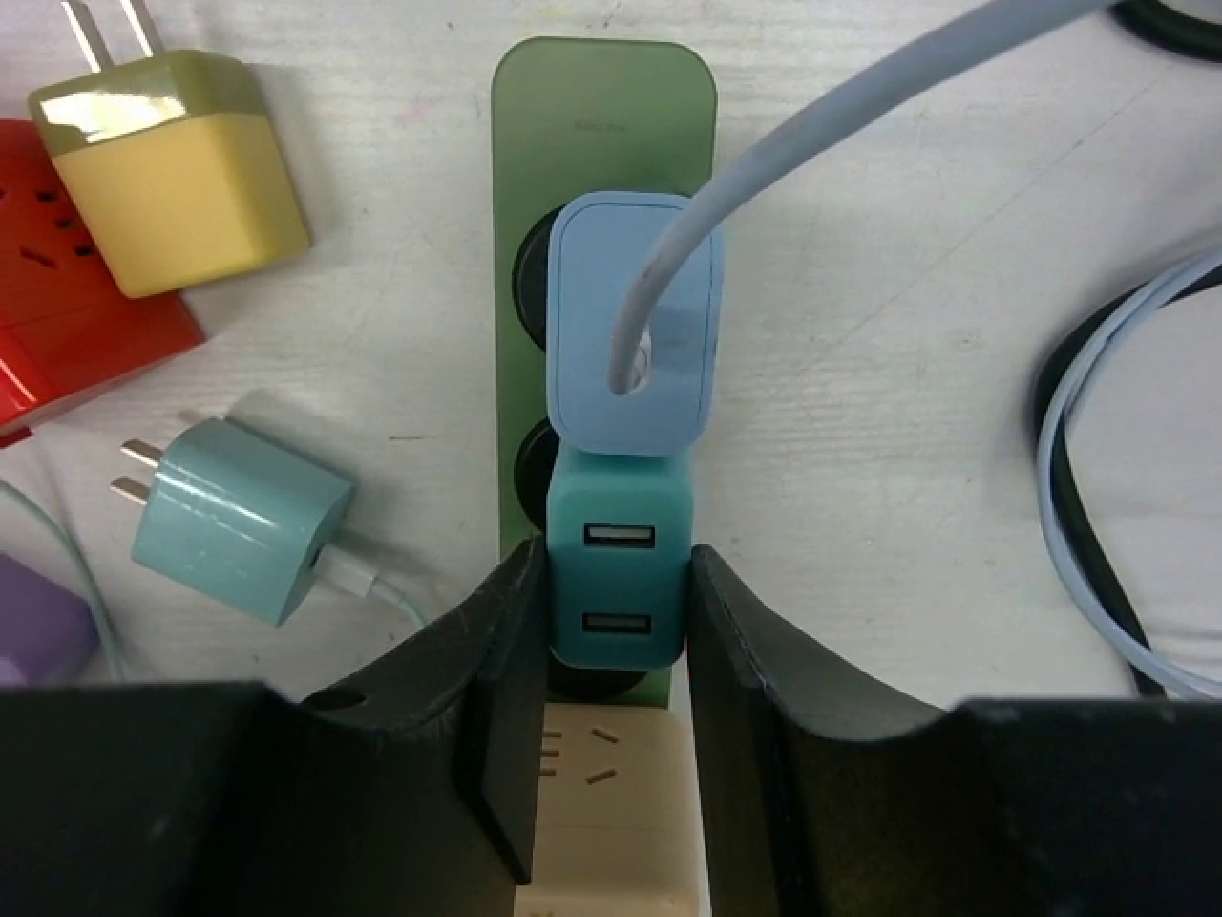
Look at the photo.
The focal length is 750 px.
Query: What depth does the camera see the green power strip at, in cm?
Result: 14.4
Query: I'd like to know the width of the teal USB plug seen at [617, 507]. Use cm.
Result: 2.4
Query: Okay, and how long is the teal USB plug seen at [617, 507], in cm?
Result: 3.8
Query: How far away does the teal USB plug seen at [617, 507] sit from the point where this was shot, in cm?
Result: 12.7
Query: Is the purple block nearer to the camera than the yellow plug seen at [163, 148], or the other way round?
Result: yellow plug
